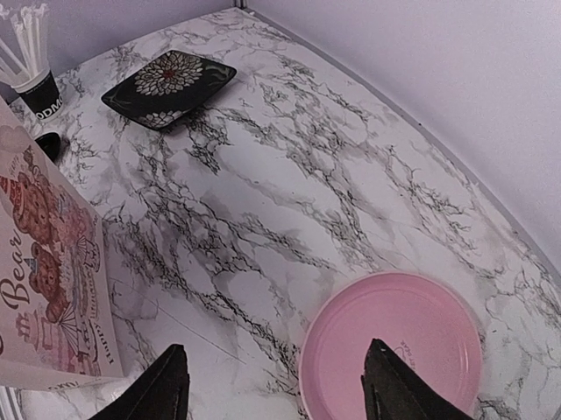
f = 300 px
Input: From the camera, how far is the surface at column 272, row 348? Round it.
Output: It's 28 cm away.
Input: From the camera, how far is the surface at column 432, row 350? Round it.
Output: It's 27 cm away.
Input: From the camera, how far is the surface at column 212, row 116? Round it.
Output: It's 47 cm away.
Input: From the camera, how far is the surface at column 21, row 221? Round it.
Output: It's 18 cm away.
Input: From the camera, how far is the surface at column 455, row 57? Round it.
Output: It's 35 cm away.
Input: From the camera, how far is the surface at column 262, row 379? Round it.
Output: It's 27 cm away.
